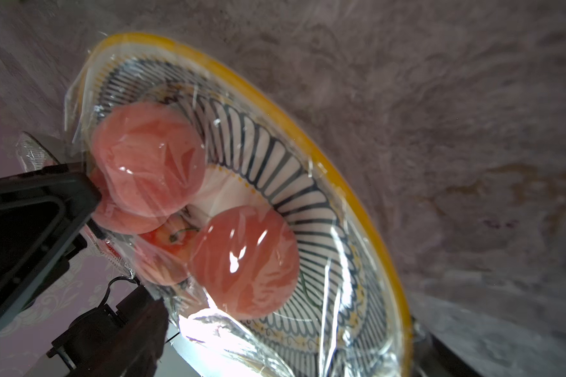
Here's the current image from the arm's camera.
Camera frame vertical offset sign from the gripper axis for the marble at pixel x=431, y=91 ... up
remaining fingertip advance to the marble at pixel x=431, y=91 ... 5 mm
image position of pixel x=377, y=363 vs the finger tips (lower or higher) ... lower
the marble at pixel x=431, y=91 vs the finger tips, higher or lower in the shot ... higher
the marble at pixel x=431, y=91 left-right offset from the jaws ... right 46 mm
